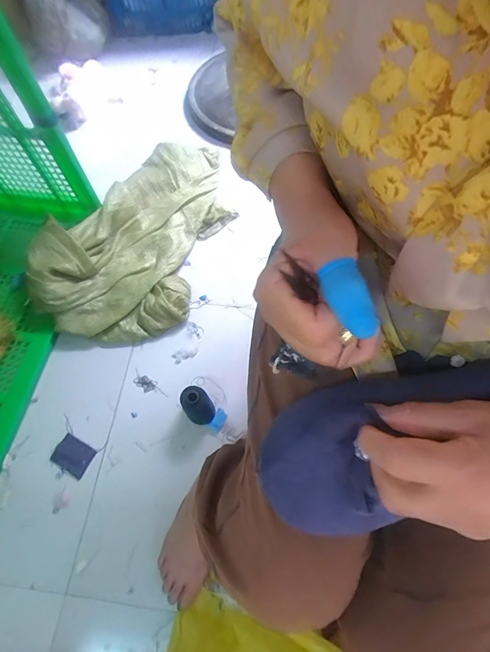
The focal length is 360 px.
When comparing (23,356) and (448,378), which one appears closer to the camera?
(448,378)

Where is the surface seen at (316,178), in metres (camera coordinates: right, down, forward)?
(0.048, -0.099, 0.248)

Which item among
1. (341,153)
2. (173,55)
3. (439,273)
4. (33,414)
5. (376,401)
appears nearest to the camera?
(439,273)

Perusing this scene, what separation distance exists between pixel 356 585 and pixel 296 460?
0.116 metres

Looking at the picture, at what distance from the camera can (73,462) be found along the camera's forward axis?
725mm

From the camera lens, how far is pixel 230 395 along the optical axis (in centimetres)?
77.4

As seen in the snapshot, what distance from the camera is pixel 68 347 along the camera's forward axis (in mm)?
824

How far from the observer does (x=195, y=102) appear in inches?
45.14

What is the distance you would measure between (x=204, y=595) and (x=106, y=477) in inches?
11.11

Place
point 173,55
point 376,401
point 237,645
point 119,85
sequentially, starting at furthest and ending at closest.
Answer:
point 173,55
point 119,85
point 237,645
point 376,401

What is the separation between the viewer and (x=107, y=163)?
1.328 m

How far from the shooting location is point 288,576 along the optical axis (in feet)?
0.837

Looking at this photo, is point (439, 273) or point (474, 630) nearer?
point (439, 273)

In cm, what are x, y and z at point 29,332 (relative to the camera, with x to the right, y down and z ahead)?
(-49.2, 1.5, 83.3)

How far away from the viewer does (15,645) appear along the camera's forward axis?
606 millimetres

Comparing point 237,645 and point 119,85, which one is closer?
point 237,645

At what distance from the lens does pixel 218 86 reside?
112.8 cm

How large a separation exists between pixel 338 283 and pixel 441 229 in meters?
0.057

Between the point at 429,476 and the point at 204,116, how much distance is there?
3.952ft

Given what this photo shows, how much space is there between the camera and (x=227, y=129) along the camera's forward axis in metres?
1.100

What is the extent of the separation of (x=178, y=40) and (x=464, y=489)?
162.7 centimetres

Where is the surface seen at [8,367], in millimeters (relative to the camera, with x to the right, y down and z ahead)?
(-524, 93, 807)

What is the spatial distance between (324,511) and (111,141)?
4.579ft
